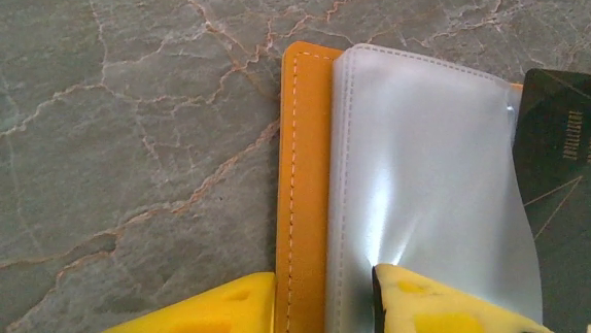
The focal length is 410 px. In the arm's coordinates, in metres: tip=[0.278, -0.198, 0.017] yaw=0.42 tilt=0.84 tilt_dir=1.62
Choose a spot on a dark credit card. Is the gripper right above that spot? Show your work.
Dark credit card: at (587, 201)
Where the gripper would land: (329, 290)
Gap right in the picture ~ 0.068 m
Gap up in the picture ~ 0.021 m
Picture right, in the arm's axes = (cos(yaw), sin(yaw)) = (cos(0.42), sin(0.42)) = (0.913, 0.408)
Picture up, in the arm's axes = (-sin(yaw), cos(yaw)) = (-0.408, 0.913)
Move = gap right * picture right + gap up * picture up = 0.068 * (0.913, 0.408) + 0.021 * (-0.408, 0.913) = (0.054, 0.047) m
Target = tip + move = (0.278, -0.198) + (0.054, 0.047) = (0.332, -0.151) m
Distance to move = sqrt(0.054**2 + 0.047**2) = 0.072 m
Lined up (within 0.02 m)? 0.072 >= 0.02, so no
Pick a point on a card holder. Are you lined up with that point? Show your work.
Card holder: at (305, 201)
Where the gripper would land: (329, 290)
Gap right in the picture ~ -0.005 m
Gap up in the picture ~ 0.020 m
Picture right, in the arm's axes = (cos(yaw), sin(yaw)) = (cos(0.42), sin(0.42)) = (0.913, 0.408)
Picture up, in the arm's axes = (-sin(yaw), cos(yaw)) = (-0.408, 0.913)
Move = gap right * picture right + gap up * picture up = -0.005 * (0.913, 0.408) + 0.020 * (-0.408, 0.913) = (-0.013, 0.016) m
Target = tip + move = (0.278, -0.198) + (-0.013, 0.016) = (0.265, -0.182) m
Distance to move = sqrt((-0.013)**2 + 0.016**2) = 0.021 m
Lined up (within 0.02 m)? 0.021 >= 0.02, so no
